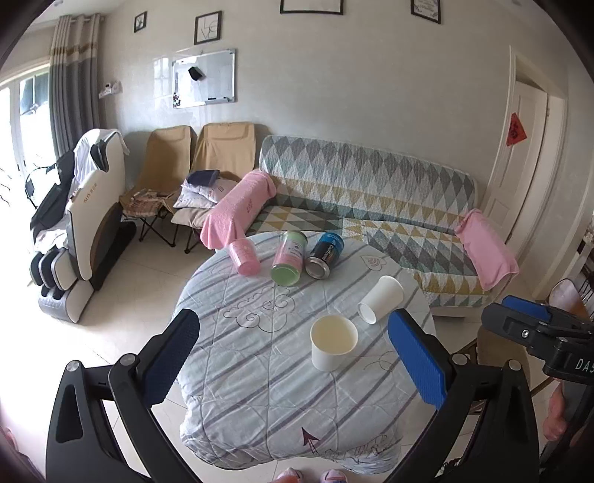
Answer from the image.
(1) Judging by the image, how wide do you think the blue-black can is in centimetres?
Solution: around 6.0 cm
(2) Estimate how far from the lens the pink cup is. Use centimetres.
Solution: around 51.6 cm
(3) Can you estimate how long the pink cup is in centimetres?
Solution: around 8.8 cm
(4) How long is the blue-black can, as best you can tell in centimetres?
Solution: around 12.5 cm
